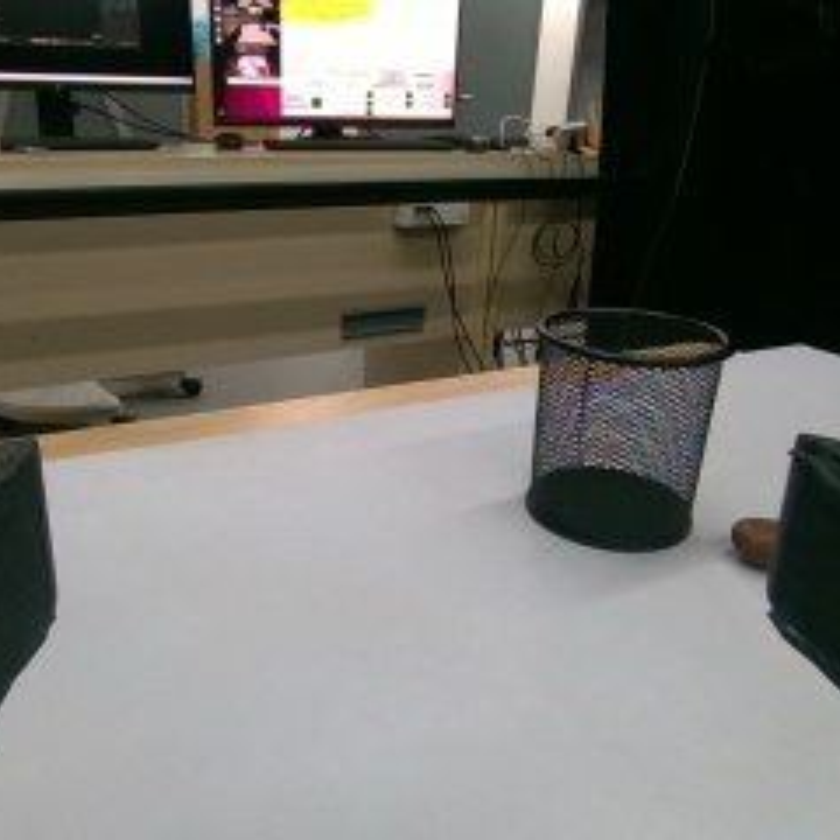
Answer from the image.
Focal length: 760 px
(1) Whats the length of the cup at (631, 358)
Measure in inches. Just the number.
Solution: 5.0
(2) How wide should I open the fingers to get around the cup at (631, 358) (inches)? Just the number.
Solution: 2.9
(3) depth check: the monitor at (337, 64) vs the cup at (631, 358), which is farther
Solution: monitor
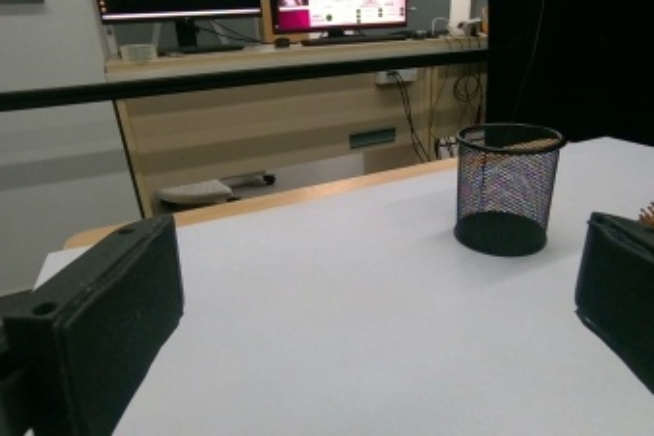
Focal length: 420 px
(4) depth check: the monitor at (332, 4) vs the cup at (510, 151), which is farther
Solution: monitor
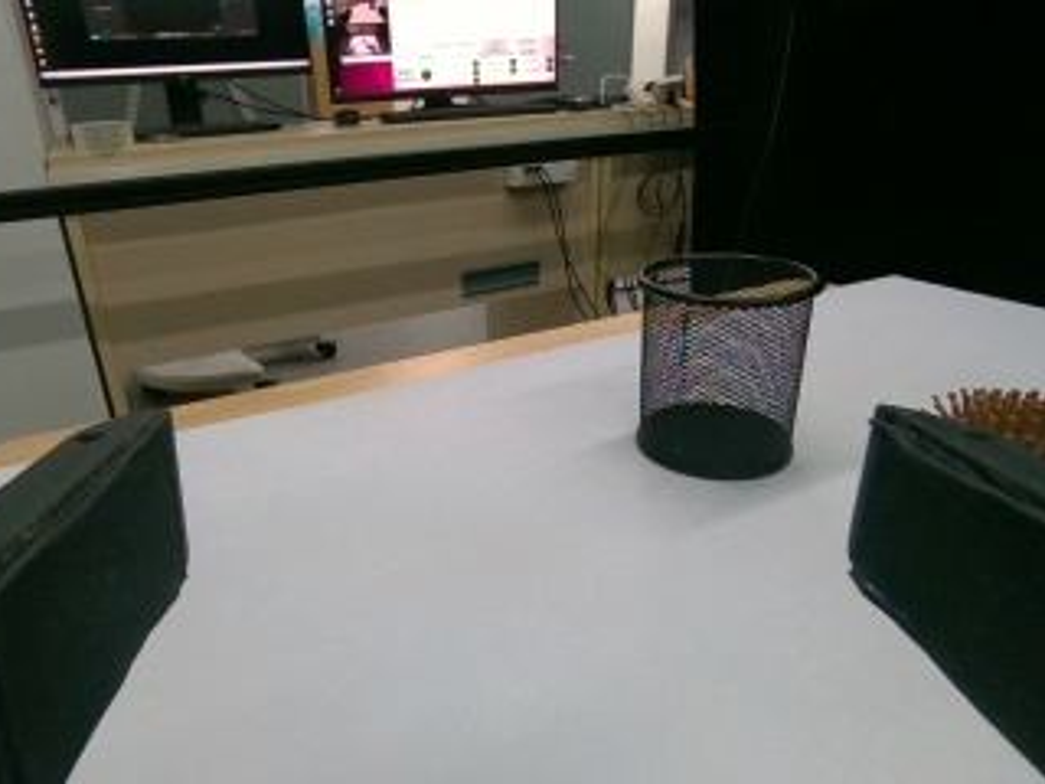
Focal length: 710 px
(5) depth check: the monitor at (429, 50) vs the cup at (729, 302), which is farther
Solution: monitor
